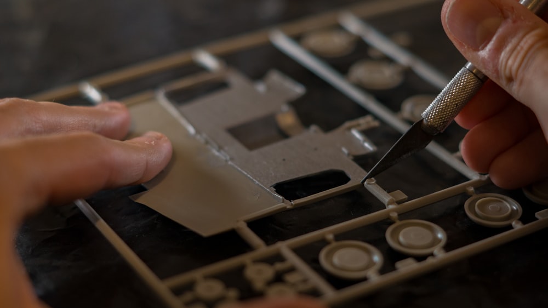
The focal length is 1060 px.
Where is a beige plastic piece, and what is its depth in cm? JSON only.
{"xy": [365, 96], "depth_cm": 39.6}
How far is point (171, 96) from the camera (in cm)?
40.5
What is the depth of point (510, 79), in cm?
31.2
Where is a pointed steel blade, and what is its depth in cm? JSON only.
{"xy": [402, 149], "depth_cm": 33.5}
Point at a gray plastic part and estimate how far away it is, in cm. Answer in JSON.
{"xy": [235, 159], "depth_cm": 35.1}
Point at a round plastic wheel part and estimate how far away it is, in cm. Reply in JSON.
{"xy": [415, 237], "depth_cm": 31.7}
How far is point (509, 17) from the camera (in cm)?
31.0
